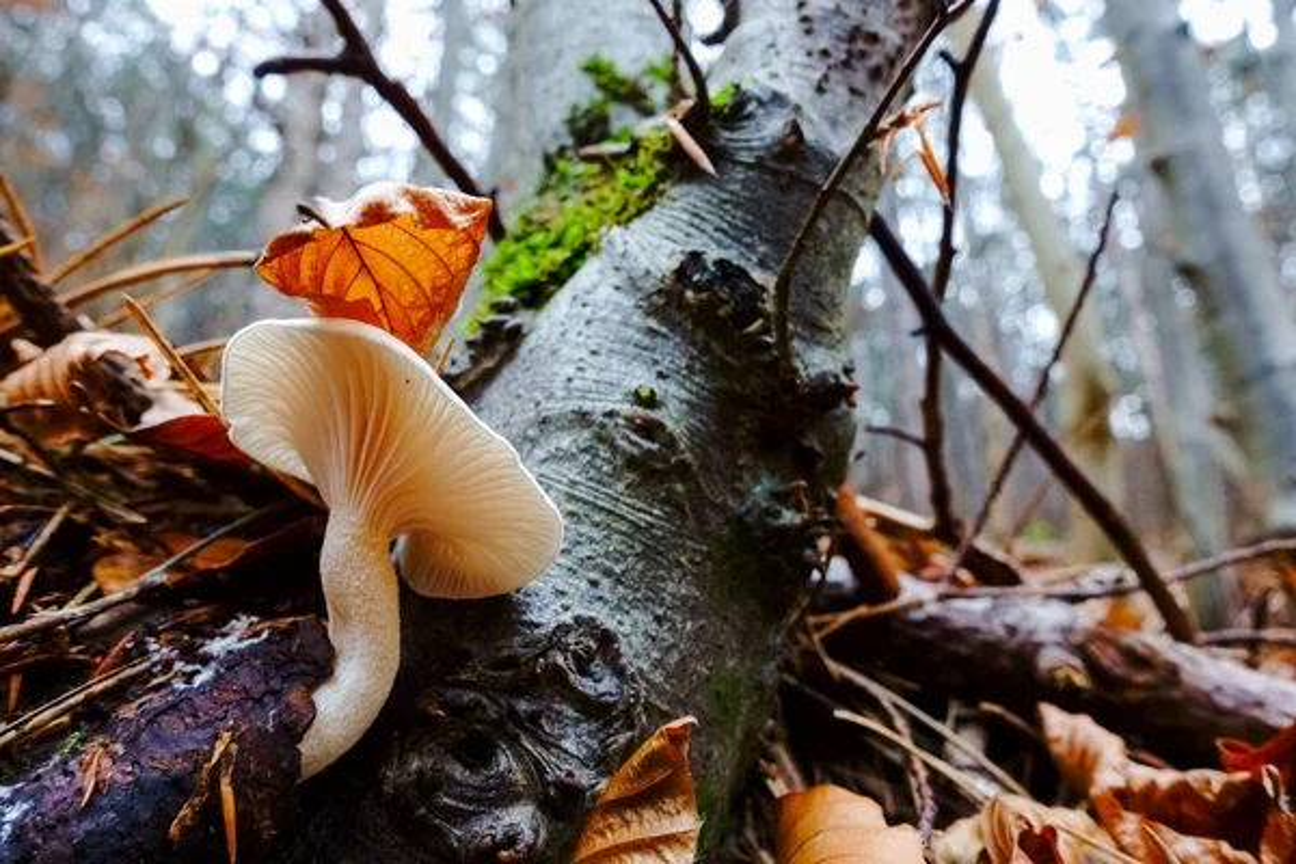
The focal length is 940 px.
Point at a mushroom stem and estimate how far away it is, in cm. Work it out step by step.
Pixel: (353, 638)
Opposite edges: (331, 763), (359, 515)
Size in the image = sqrt((359 - 331)^2 + (763 - 515)^2) = 250 px
True size: about 4.3 cm
Distance from the camera = focal length * true size / size in the image = 940 * 4.3 / 250 = 16.2 cm
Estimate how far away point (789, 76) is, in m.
0.232
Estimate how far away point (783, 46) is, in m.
0.240
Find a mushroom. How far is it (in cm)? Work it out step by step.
Pixel: (381, 493)
Opposite edges: (325, 320), (376, 713)
Size in the image = sqrt((376 - 325)^2 + (713 - 320)^2) = 396 px
True size: about 6.8 cm
Distance from the camera = focal length * true size / size in the image = 940 * 6.8 / 396 = 16.1 cm
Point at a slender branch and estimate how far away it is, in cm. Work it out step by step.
Pixel: (1035, 435)
Opposite edges: (871, 227), (1195, 633)
Size in the image = sqrt((1195 - 871)^2 + (633 - 227)^2) = 519 px
True size: about 15.9 cm
Distance from the camera = focal length * true size / size in the image = 940 * 15.9 / 519 = 28.8 cm
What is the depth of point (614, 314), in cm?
20.6
